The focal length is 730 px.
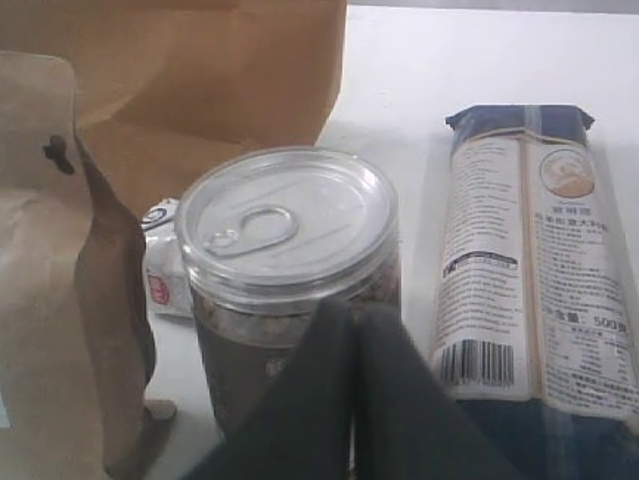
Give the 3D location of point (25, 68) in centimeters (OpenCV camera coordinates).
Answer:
(-9.1, -5.3, 22.8)

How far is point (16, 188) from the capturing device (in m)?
0.244

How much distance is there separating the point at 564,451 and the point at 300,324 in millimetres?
122

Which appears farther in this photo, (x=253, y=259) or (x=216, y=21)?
(x=216, y=21)

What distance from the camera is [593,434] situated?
0.286 metres

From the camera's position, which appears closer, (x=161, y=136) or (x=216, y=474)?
(x=216, y=474)

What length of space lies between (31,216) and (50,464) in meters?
0.096

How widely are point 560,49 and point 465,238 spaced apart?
0.319 meters

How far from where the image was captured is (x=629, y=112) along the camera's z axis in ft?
1.703

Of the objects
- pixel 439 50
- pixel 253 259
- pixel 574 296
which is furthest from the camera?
pixel 439 50

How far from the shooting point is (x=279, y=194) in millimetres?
258

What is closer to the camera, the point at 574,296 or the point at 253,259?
the point at 253,259

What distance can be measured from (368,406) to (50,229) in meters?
0.180

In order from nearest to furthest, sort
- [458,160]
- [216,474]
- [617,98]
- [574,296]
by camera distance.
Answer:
[216,474]
[574,296]
[458,160]
[617,98]

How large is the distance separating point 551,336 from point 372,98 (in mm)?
294

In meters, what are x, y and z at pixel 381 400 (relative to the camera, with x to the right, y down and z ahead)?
(0.007, 0.019, 0.089)

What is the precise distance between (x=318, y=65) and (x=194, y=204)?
19.7 cm

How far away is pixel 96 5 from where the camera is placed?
0.381m

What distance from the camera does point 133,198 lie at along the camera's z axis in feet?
1.431

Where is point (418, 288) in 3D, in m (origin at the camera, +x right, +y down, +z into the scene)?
(0.053, 0.026, 0.389)

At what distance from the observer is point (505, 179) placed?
0.411 metres

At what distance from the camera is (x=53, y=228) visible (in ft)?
0.803

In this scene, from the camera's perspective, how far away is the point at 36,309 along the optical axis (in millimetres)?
246
